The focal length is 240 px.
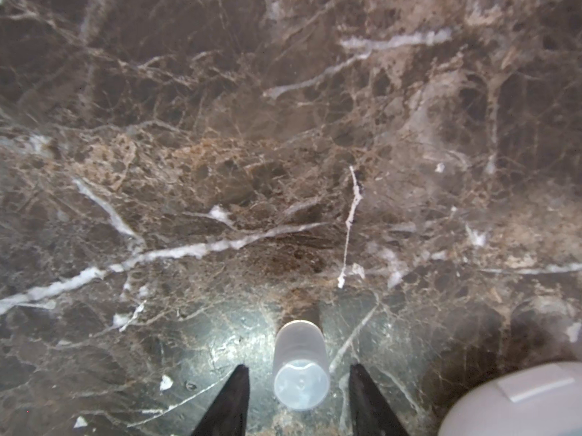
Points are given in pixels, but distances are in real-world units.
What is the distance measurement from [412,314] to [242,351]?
89 mm

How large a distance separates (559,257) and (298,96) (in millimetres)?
148

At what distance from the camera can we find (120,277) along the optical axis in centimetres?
12.0

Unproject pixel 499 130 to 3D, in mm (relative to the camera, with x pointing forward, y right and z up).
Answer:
(108, 95, 37)

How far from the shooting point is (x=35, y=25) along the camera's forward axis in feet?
0.34

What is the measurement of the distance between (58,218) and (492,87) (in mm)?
203

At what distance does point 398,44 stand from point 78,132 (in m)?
0.14

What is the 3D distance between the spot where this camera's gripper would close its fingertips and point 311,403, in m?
0.02

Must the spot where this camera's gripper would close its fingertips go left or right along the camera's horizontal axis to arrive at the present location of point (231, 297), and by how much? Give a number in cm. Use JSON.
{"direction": "left", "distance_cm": 3.1}

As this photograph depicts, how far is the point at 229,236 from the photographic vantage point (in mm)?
116

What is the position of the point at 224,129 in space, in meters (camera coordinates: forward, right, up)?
(0.108, -0.029, 0.036)

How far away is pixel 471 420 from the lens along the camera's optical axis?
11.2 cm

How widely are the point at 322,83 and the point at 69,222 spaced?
0.13 m

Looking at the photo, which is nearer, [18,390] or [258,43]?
[258,43]

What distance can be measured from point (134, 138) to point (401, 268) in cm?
13.5

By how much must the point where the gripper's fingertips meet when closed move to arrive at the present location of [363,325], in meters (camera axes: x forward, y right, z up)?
(0.030, 0.035, -0.001)

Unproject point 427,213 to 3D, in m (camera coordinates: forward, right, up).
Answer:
(0.114, 0.065, 0.002)

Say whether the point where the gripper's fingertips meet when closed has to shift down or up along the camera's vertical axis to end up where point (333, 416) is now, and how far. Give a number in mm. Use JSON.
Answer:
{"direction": "down", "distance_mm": 51}

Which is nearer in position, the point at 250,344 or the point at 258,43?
the point at 258,43

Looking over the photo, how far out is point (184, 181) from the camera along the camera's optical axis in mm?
112

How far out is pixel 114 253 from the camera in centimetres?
11.8

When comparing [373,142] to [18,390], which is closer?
[373,142]

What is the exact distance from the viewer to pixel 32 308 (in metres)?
0.12

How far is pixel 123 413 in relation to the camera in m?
0.13

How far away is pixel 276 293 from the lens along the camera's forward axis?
121 millimetres
